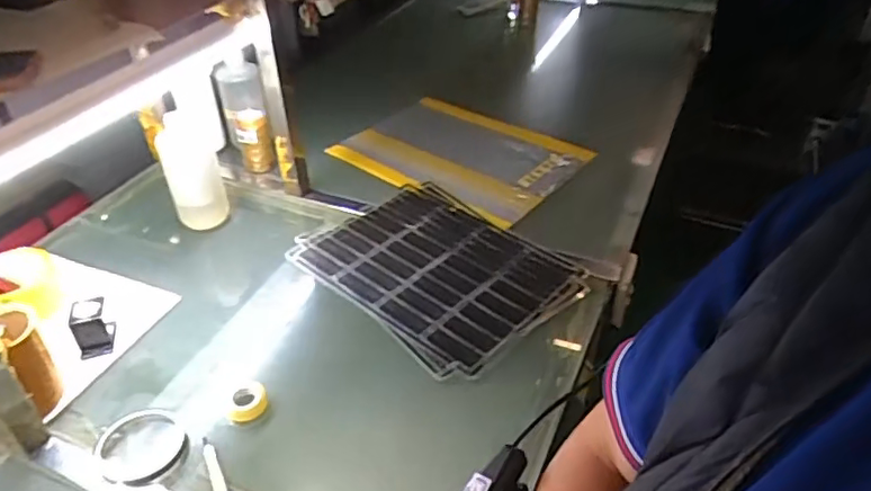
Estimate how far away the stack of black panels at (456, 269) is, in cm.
87.1
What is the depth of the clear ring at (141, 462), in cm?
64.6
